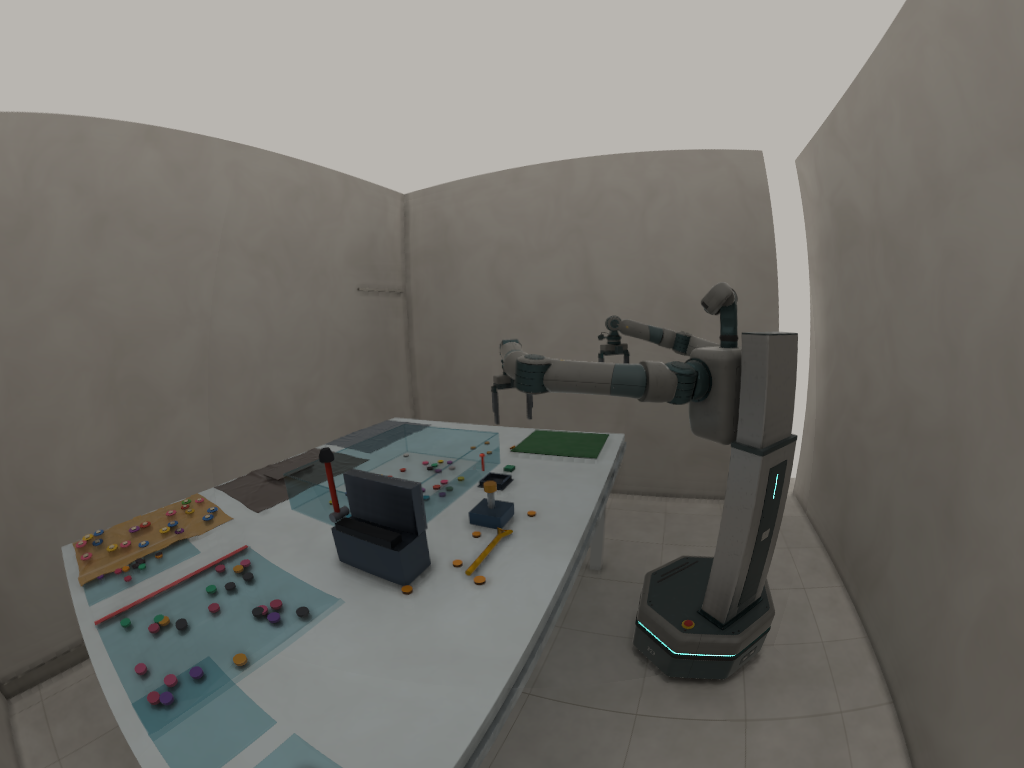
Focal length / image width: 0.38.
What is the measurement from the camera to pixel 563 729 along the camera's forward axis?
0.93 m

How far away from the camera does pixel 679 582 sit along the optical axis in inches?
52.49

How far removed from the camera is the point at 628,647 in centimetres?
129.2

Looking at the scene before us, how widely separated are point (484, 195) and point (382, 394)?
5.796ft

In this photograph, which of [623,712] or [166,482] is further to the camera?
[166,482]

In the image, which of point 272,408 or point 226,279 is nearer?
point 226,279

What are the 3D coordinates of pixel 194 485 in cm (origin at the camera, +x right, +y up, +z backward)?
(-165.5, -52.9, -149.4)

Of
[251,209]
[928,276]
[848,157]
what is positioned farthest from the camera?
[251,209]

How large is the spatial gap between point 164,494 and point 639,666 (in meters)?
2.30

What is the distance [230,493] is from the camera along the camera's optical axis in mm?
1178

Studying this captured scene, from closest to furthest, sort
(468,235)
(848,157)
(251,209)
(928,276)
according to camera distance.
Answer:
(928,276)
(848,157)
(251,209)
(468,235)

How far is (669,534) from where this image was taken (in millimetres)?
2130

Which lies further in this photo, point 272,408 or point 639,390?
point 272,408

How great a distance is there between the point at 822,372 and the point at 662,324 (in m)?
1.17

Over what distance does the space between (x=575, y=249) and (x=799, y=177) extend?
1.81 m

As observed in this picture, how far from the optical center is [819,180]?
5.371 ft

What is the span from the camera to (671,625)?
1.10 metres

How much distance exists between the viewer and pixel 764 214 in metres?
2.04

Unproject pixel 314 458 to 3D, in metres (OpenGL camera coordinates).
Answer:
(-0.912, -0.344, -1.608)

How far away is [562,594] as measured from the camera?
784 mm

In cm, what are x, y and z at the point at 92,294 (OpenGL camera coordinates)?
(-185.9, 39.7, -95.0)

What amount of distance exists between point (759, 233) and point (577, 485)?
2.12 m

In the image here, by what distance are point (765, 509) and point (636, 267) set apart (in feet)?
6.20
